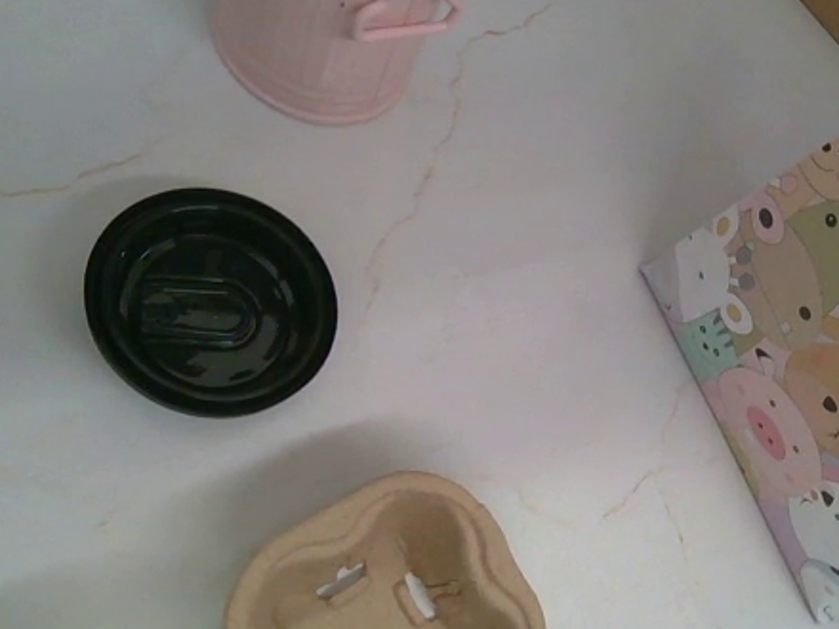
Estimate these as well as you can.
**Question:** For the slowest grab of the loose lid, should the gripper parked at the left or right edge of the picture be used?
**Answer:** right

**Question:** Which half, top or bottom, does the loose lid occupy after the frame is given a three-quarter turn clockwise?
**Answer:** bottom

